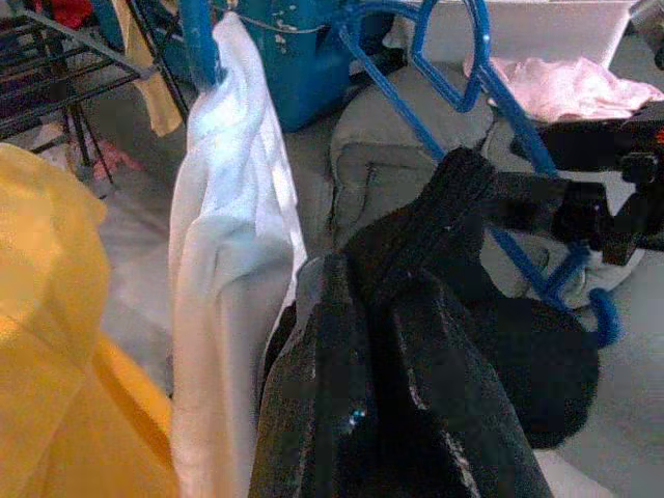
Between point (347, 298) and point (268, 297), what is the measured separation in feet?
0.177

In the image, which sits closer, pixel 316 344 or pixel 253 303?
pixel 316 344

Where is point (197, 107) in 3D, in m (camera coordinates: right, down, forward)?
(-0.046, -0.047, 0.139)

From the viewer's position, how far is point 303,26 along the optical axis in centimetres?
65.3

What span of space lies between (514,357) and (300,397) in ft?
0.193

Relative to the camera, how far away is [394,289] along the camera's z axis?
2.84 inches

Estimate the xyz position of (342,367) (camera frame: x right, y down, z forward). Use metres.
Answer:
(0.001, 0.017, 0.060)

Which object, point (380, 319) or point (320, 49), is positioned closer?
point (380, 319)

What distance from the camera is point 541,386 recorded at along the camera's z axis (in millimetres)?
94

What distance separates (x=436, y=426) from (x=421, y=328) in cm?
1.5

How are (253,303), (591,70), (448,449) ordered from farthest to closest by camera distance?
1. (591,70)
2. (253,303)
3. (448,449)

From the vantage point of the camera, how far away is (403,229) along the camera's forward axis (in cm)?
7.3

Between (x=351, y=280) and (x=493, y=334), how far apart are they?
43mm

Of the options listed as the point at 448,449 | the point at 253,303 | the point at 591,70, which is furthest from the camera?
the point at 591,70

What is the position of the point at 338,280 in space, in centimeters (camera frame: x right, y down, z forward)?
(0.1, 0.6, 7.7)

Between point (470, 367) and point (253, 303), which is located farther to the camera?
point (253, 303)

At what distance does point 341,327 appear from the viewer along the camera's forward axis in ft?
0.216

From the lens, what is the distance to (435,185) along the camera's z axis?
0.237 ft

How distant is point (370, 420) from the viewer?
0.057 m

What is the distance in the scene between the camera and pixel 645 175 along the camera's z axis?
0.168 meters

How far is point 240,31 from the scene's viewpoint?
0.522 ft
